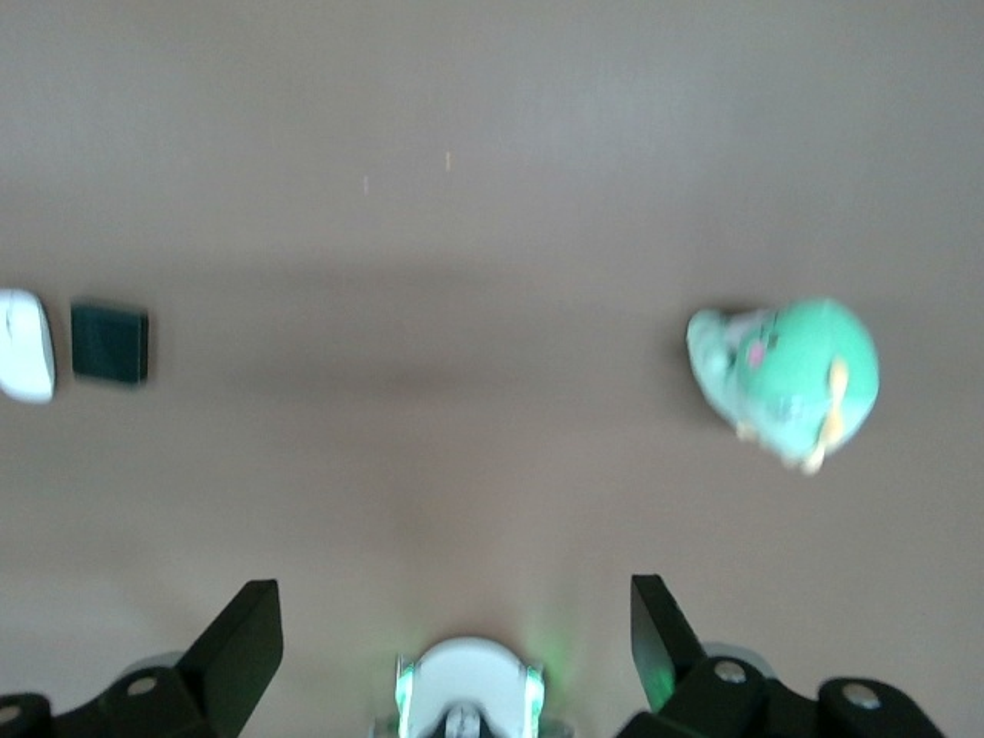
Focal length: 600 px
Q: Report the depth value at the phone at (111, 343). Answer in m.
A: Approximately 0.616 meters.
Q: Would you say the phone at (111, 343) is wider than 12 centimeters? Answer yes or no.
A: No.
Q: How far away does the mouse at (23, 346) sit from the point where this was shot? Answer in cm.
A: That's 62.5 centimeters.
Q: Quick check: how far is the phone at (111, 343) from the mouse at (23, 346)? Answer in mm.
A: Looks like 100 millimeters.
